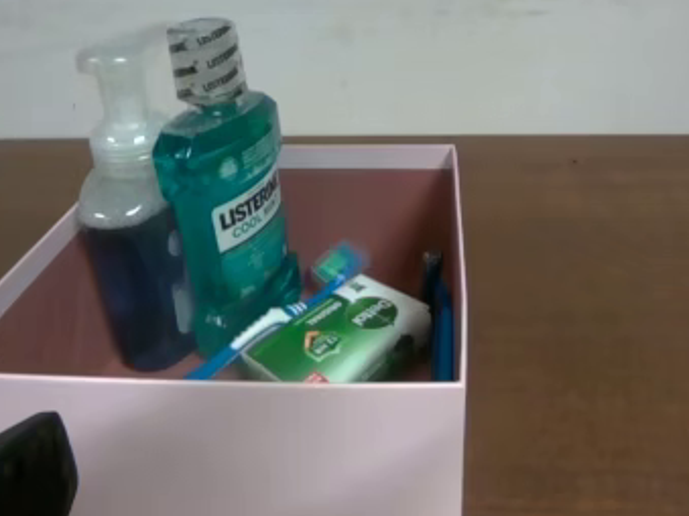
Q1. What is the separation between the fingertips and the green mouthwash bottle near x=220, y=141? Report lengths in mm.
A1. 230 mm.

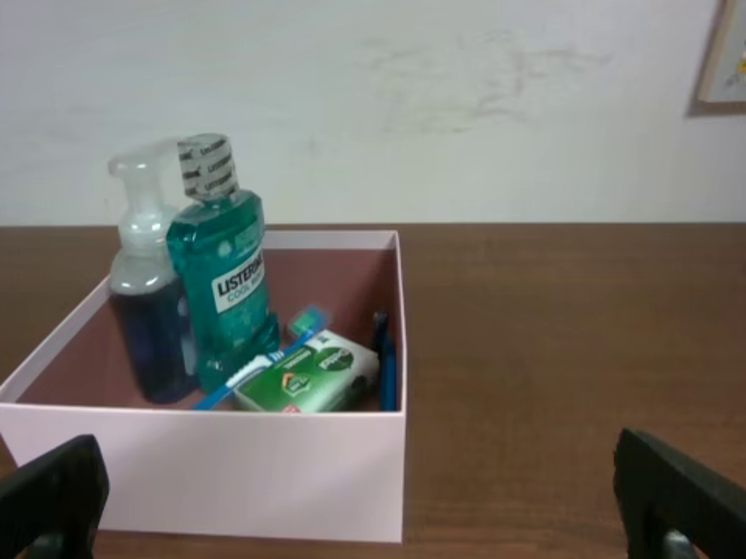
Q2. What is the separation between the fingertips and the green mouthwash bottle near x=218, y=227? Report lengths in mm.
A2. 230 mm.

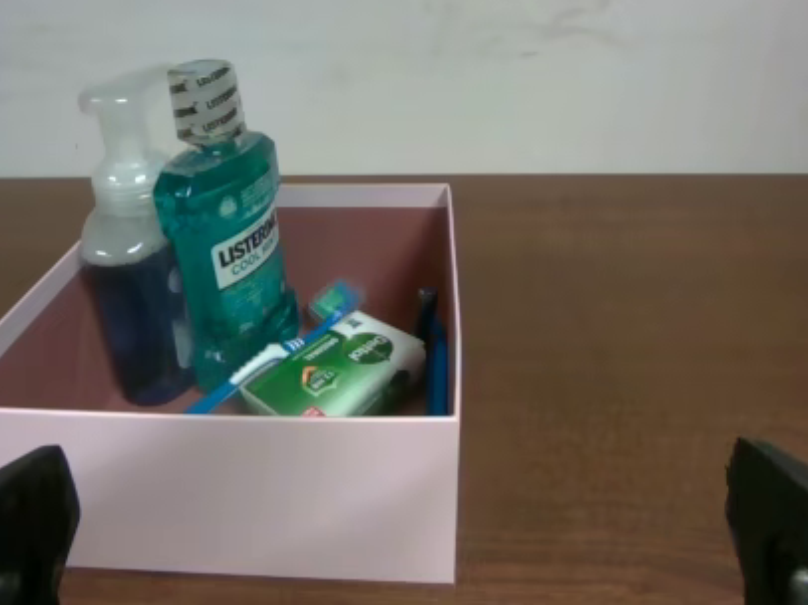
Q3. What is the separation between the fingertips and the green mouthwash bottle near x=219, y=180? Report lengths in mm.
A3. 230 mm.

